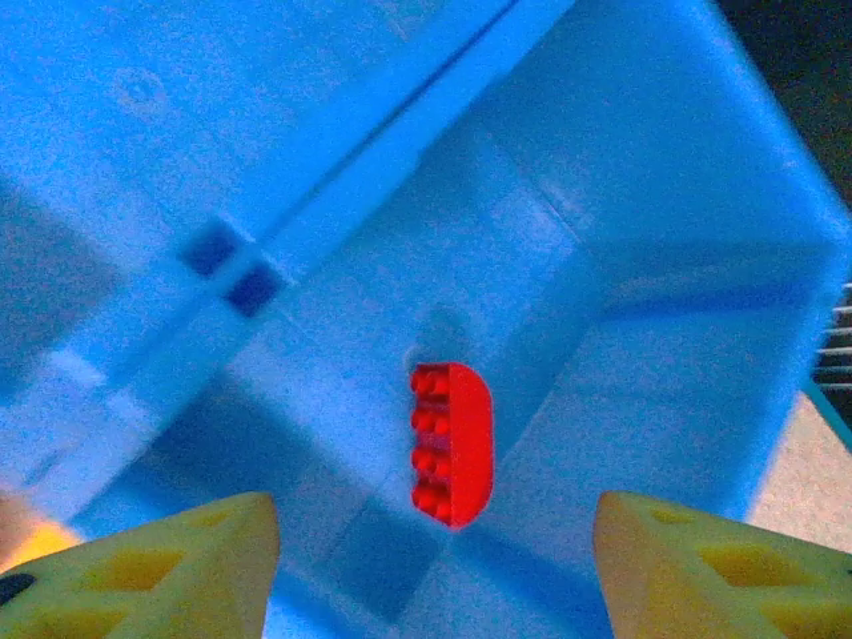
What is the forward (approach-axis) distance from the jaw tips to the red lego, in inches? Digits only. 3.9
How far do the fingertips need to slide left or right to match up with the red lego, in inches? 0.3 to the right
